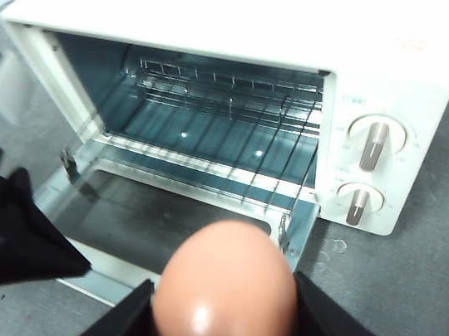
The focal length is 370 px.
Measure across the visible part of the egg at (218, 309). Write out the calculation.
Physical size ≈ 3.8 cm
Endpoints: (152, 307), (296, 313)
Apparent size = sqrt((296 - 152)^2 + (313 - 307)^2) = 144 px
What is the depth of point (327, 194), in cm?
33.0
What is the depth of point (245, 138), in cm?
45.0
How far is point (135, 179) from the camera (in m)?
0.462
